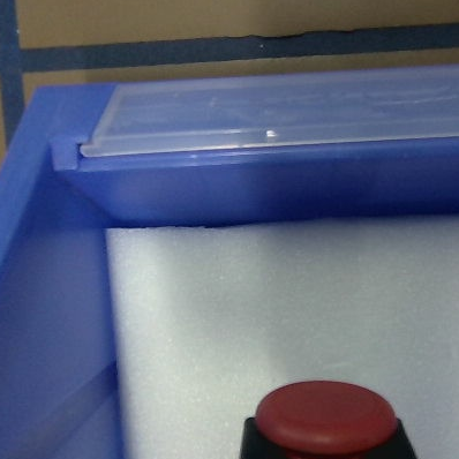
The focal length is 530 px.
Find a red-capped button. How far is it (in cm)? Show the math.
Location: (321, 421)
Edges: (257, 426), (395, 414)
Size in pixels = √((395 − 257)² + (426 − 414)²) = 139 px
Physical size ≈ 3.6 cm
Depth = focal length × physical size / size in pixels = 530 × 3.6 / 139 = 13.7 cm
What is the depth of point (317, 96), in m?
0.178
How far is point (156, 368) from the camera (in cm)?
20.8
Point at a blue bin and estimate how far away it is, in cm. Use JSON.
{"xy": [21, 438], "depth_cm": 14.2}
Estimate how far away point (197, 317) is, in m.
0.206
